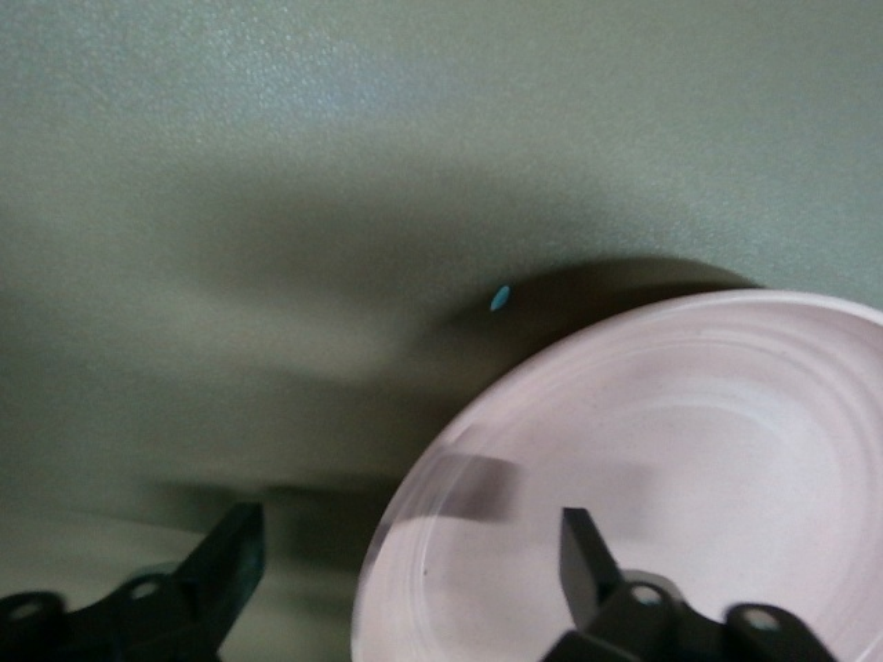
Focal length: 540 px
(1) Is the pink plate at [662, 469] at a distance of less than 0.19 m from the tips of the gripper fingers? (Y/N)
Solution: Y
